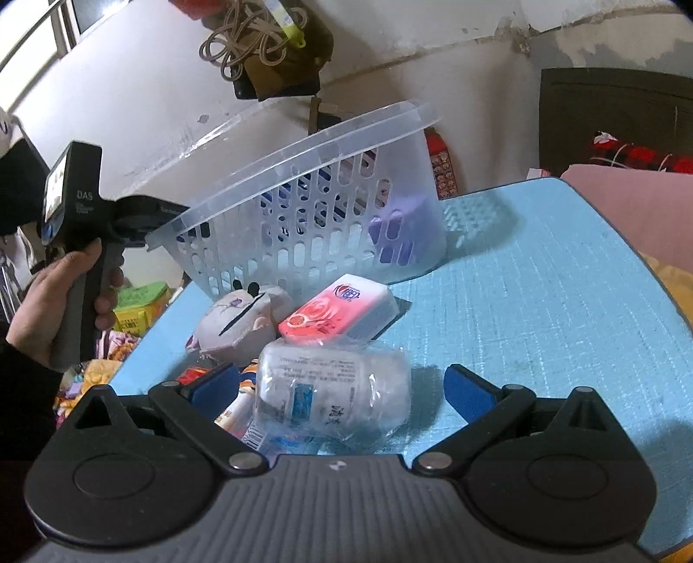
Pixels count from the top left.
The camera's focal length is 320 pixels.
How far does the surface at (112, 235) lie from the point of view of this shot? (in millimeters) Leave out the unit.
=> 222
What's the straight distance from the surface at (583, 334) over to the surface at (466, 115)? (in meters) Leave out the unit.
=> 1.033
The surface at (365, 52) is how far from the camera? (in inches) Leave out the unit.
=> 32.3
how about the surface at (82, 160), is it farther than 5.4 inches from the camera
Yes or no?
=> yes
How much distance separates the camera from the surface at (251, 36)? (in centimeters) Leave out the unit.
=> 59.2
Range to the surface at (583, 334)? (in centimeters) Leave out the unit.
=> 15.3
